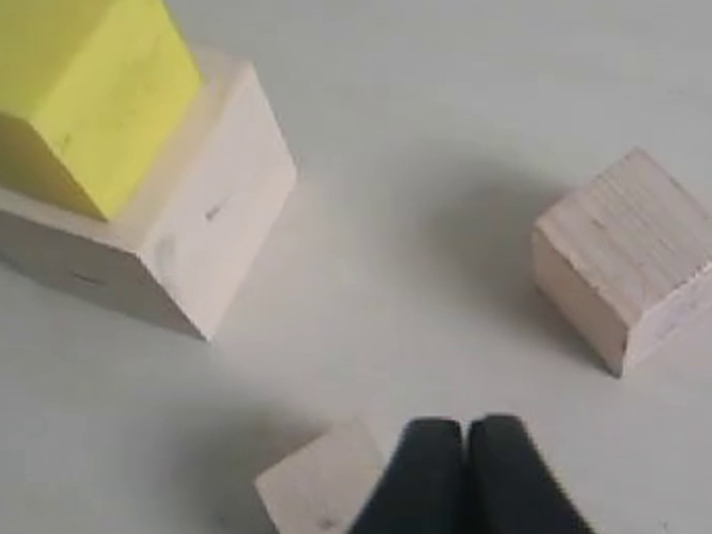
The left/right gap between the gripper fingers and the small cube located at 632,255 measures 0.060 metres right.
Aligning the fingers with the yellow cube located at 38,58, as seen in the wrist camera, takes a vertical move of 0.014 metres up.
For alignment with the yellow cube located at 38,58, the direction of travel is left.
Along the gripper's pointing direction, the yellow cube located at 38,58 lies ahead of the fingertips by 0.184 metres.
